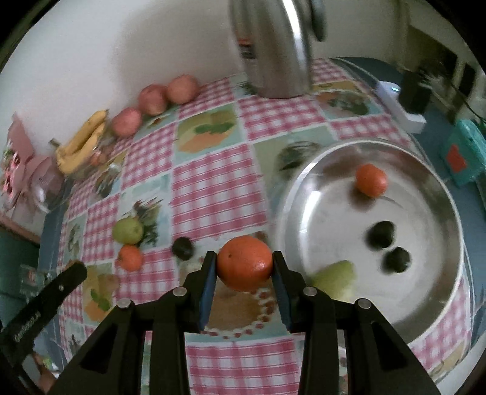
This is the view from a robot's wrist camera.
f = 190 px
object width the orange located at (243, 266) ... 3.3 cm
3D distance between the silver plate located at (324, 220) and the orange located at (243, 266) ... 12.2 cm
